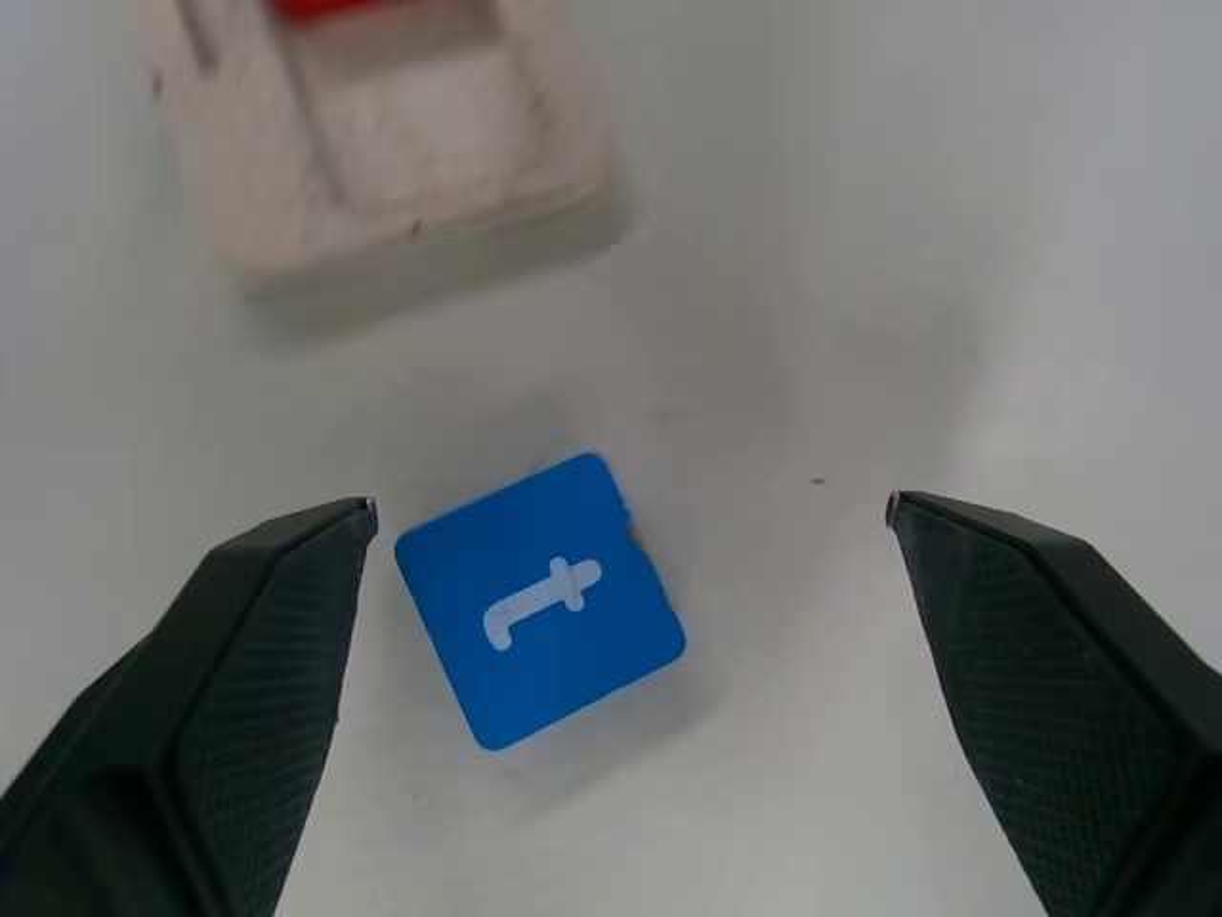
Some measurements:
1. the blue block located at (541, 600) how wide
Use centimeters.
around 3.3cm
